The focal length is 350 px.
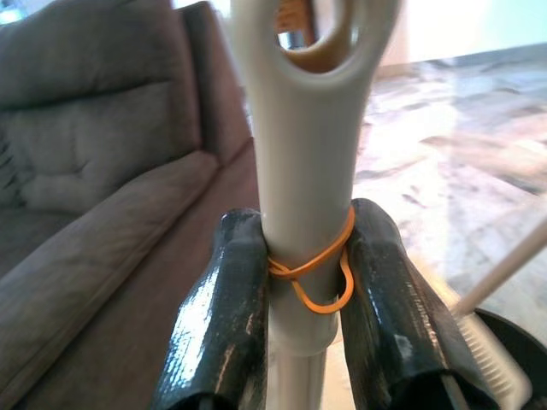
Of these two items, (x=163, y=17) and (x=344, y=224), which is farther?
(x=163, y=17)

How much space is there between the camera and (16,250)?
34.25 inches

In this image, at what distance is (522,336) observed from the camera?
21.39 inches

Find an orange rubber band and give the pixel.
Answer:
(320, 257)

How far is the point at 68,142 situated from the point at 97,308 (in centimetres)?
53.6

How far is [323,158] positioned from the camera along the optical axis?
0.214 ft

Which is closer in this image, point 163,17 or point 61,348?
point 61,348

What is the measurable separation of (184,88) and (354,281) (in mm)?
840

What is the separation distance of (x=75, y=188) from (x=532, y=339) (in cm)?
105.7

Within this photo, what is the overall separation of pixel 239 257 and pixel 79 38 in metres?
0.925

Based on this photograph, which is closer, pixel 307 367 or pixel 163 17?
pixel 307 367

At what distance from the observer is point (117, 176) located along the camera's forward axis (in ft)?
2.806

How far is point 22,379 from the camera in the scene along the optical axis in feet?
1.574

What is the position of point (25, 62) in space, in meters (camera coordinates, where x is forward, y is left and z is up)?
(0.874, 0.629, 0.350)

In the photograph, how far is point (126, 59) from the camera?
78.0 centimetres

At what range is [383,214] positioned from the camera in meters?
0.109

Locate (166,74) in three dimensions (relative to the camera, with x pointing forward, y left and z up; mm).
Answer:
(797, 251, 293)

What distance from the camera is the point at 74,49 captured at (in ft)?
2.625
